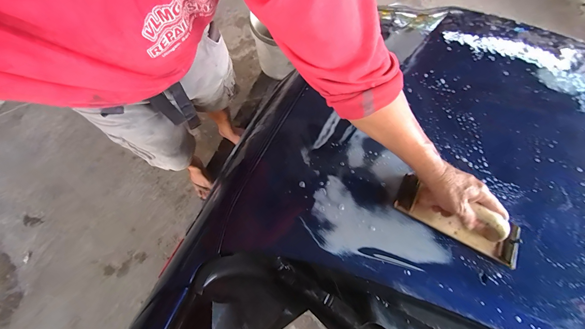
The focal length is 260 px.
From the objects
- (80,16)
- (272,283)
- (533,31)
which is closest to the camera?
(80,16)

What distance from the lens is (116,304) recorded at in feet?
5.428

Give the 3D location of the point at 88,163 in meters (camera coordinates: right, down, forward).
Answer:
(-1.523, -0.006, 1.953)

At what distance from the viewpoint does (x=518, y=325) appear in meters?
0.458

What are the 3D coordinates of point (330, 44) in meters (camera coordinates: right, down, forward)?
(0.040, -0.129, 0.280)

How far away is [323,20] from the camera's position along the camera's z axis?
25.5 centimetres

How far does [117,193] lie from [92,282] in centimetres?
59.6

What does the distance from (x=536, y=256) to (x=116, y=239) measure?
2160 millimetres

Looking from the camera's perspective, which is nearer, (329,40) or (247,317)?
(329,40)

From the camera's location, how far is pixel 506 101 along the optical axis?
2.214 feet

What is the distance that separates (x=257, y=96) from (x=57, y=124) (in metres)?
1.768

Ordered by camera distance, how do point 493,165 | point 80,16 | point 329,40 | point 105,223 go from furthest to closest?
point 105,223 > point 493,165 > point 329,40 > point 80,16

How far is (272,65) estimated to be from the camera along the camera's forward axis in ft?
4.591

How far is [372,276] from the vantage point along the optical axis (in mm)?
462

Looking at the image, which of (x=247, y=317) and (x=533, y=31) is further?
(x=533, y=31)

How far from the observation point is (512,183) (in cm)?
56.5

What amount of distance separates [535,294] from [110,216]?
2212 millimetres

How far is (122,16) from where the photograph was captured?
0.657ft

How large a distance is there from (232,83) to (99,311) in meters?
1.785

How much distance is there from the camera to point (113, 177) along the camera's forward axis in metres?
1.900

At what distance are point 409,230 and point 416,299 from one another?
4.84 inches

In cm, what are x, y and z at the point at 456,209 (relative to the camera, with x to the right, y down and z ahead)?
(26.8, 7.4, 42.6)

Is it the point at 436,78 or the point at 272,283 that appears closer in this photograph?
the point at 272,283
